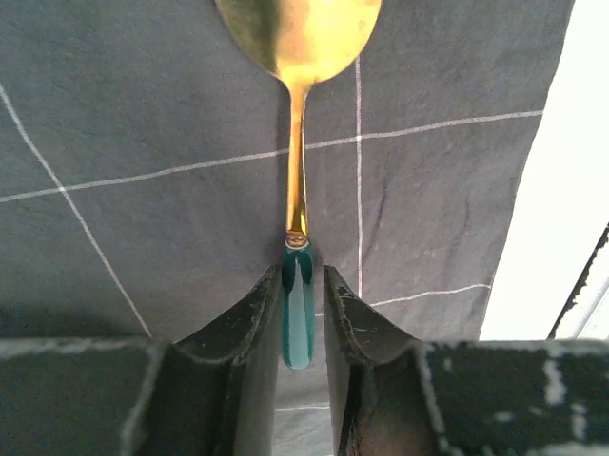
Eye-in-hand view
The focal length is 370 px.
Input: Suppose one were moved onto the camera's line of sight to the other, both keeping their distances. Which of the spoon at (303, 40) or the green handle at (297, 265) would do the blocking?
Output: the spoon
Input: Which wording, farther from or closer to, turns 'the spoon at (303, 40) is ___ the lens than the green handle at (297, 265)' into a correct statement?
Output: closer to
